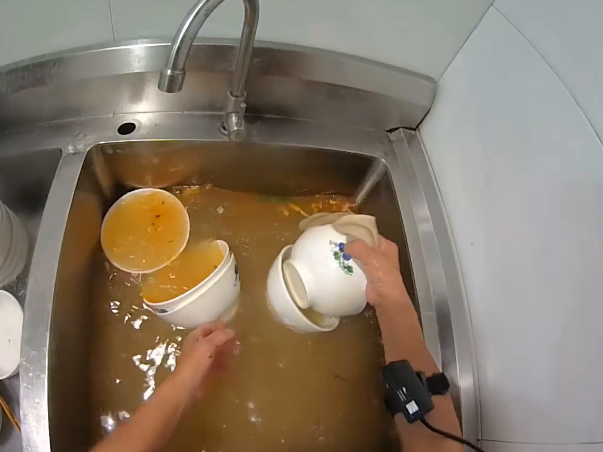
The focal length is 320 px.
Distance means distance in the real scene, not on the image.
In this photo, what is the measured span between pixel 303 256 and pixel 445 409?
30.3 cm

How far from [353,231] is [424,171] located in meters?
0.196

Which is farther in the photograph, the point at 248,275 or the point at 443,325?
the point at 248,275

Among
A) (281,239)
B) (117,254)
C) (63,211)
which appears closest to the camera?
(63,211)

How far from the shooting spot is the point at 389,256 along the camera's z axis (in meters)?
0.436

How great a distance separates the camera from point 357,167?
2.074ft

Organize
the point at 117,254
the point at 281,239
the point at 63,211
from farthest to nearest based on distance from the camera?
the point at 281,239 → the point at 117,254 → the point at 63,211

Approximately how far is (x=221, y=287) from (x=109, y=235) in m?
0.239

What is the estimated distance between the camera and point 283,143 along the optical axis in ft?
1.818

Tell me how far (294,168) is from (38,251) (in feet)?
1.516

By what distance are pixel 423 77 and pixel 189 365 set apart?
0.610m

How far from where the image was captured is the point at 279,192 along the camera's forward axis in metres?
0.631

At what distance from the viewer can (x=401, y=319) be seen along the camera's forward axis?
15.43 inches

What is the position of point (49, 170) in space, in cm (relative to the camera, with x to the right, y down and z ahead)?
(-39.5, -10.4, 39.5)

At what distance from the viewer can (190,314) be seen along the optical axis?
459 millimetres

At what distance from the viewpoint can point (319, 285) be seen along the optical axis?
18.97 inches

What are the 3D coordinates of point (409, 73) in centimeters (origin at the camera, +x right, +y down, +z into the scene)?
(20.1, -28.8, 53.5)

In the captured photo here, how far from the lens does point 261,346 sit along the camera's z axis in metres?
0.503

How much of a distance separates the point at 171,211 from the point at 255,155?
0.184 metres

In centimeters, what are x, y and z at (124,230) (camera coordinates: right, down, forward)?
(-31.8, 0.0, 52.1)

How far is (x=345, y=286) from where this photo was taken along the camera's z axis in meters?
0.483

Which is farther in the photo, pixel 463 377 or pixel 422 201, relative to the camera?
pixel 422 201
